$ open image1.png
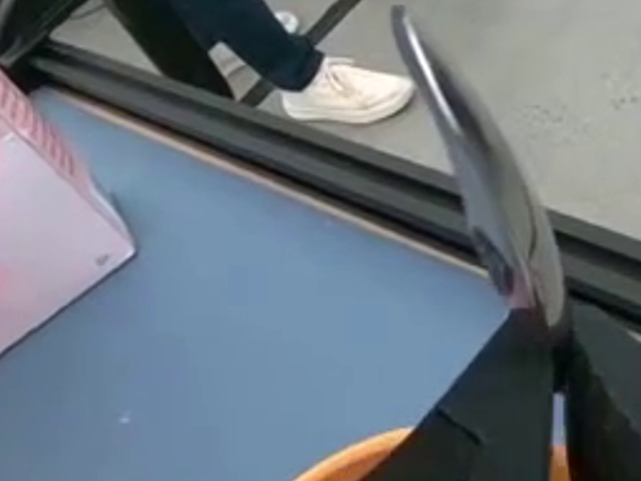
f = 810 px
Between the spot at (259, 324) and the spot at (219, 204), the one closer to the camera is the spot at (259, 324).
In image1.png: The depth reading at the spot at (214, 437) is 27.2 cm.
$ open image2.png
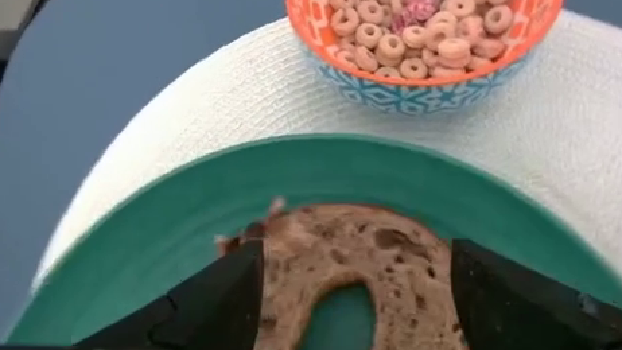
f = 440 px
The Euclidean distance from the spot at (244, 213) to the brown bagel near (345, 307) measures 5.8 cm.
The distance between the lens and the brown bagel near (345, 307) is 17.5 cm.
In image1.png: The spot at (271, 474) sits 25.3 cm from the camera.
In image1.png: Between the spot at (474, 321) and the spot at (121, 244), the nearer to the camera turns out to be the spot at (474, 321).
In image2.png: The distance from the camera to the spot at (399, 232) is 16.6 cm.
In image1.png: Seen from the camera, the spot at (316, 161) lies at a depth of 30.8 cm.
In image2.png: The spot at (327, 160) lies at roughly 18.2 cm from the camera.
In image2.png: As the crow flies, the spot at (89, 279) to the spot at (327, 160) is 10.9 cm.
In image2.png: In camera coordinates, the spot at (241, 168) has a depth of 18.5 cm.
